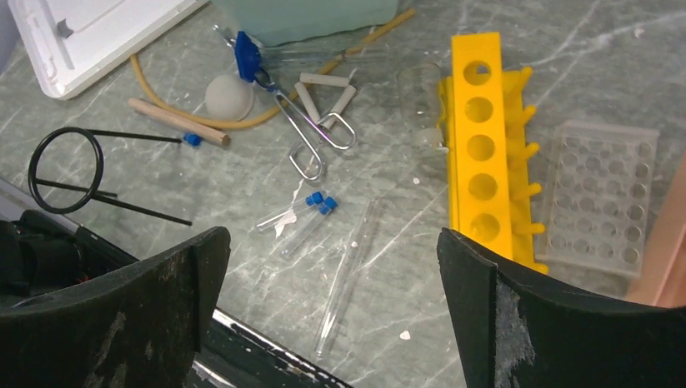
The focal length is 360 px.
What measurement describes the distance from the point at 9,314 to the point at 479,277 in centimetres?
10.3

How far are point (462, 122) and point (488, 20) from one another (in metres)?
0.176

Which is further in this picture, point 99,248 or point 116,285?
point 99,248

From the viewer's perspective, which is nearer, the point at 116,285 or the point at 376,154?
the point at 116,285

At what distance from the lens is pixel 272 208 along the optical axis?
0.417m

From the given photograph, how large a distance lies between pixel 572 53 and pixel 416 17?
6.65 inches

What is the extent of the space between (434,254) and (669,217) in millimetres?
208

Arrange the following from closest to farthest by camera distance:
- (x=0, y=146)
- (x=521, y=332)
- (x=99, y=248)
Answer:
(x=521, y=332) → (x=99, y=248) → (x=0, y=146)

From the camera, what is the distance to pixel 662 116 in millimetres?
343

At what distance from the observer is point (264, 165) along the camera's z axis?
0.426 meters

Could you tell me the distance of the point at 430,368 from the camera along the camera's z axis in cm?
35.8

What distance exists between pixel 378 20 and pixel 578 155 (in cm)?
25.3

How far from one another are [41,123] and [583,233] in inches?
27.14

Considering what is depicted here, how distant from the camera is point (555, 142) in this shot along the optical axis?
361 millimetres

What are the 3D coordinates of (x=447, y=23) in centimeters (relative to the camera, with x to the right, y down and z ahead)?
(11.7, -19.1, 40.1)

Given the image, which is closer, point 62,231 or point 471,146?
point 471,146

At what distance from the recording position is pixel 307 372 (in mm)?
383

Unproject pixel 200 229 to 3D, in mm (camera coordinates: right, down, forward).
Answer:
(-170, 42, 433)

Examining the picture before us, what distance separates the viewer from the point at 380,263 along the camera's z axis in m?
0.382

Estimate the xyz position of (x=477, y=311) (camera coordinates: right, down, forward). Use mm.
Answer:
(39, 34, 104)

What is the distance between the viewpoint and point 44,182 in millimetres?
490

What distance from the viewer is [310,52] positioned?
1.412ft

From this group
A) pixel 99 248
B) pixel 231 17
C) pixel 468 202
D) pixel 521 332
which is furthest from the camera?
pixel 99 248
